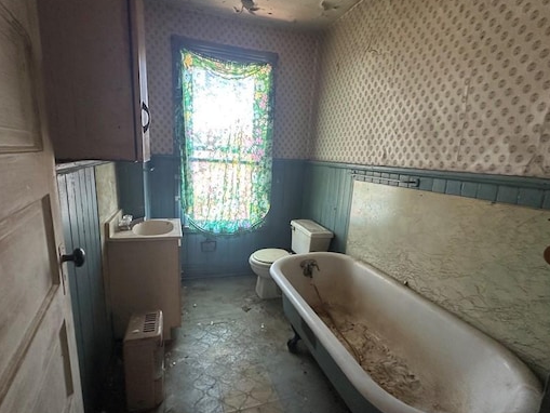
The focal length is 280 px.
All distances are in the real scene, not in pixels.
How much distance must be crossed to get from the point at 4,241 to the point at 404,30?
2.34m

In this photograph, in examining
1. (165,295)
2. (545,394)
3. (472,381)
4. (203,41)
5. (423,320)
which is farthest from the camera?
(203,41)

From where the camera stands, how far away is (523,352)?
48.8 inches

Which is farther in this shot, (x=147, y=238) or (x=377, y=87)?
(x=377, y=87)

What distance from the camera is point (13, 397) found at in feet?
1.41

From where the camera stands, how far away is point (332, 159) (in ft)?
9.19

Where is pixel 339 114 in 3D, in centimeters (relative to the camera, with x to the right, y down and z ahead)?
(61, -87, 269)

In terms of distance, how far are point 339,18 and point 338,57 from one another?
13.1 inches

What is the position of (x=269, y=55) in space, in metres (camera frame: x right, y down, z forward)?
(-0.06, -1.54, 2.90)

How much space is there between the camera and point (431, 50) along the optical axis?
5.69 ft

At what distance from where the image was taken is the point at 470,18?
1.53 metres

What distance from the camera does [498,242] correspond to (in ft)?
4.47

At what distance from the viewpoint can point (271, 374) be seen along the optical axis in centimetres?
176

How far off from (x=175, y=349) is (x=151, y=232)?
93 cm

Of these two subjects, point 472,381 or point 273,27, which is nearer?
point 472,381

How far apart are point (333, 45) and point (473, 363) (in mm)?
2777

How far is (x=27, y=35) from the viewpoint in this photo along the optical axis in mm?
588

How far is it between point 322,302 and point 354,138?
1.42 meters

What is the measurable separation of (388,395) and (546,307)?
0.78 meters

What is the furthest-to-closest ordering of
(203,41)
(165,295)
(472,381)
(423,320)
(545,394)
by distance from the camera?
(203,41) → (165,295) → (423,320) → (472,381) → (545,394)

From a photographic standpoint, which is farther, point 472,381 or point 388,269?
point 388,269

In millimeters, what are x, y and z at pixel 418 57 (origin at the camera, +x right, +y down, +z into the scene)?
(910, -940, 1823)

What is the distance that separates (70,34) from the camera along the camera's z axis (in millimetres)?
691
